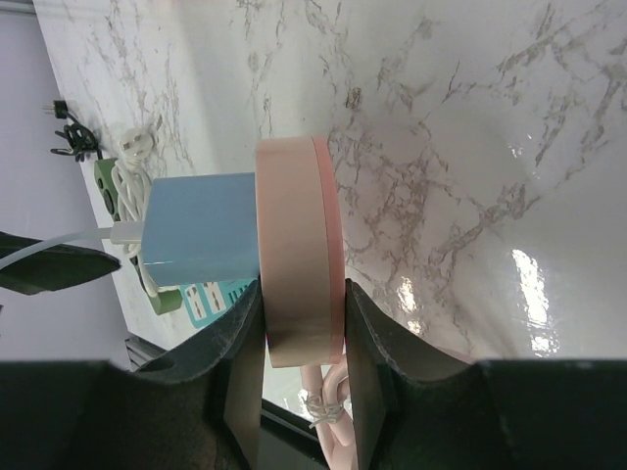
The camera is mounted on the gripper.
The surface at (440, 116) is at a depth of 16.9 cm.
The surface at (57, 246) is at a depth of 17.4 cm.
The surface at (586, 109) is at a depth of 12.9 cm.
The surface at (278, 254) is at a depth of 12.4 cm.
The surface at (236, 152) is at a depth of 30.6 cm.
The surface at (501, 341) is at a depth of 17.3 cm.
